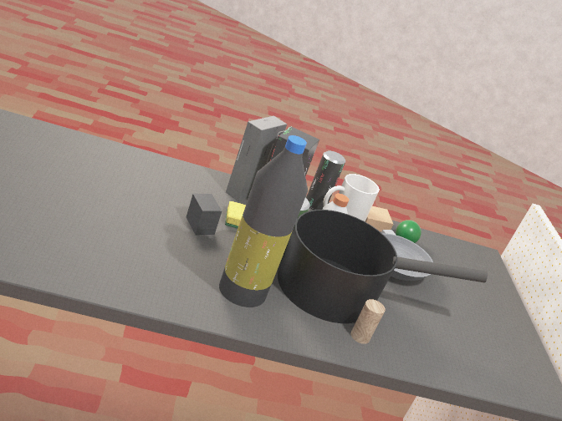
Of the two, the box seen at (253, 154) and the bottle seen at (265, 226), which one is farther back? Tell me briefly. The more distant is the box.
Guess how far the can seen at (325, 178) is from the lens. Give it in m. Tell me briefly. 1.46 m from the camera.
Find the distance between the ball seen at (409, 230) and the camera. Give it in m. Tell me briefly. 1.47 m from the camera.
depth from camera for pixel (122, 253)
Give it in m. Tell me briefly. Maybe 1.16 m.
whether pixel (107, 305) is farther from the viewer than pixel (343, 200) No
Determine whether pixel (508, 367) is located at a distance greater than 3 m from the camera. No
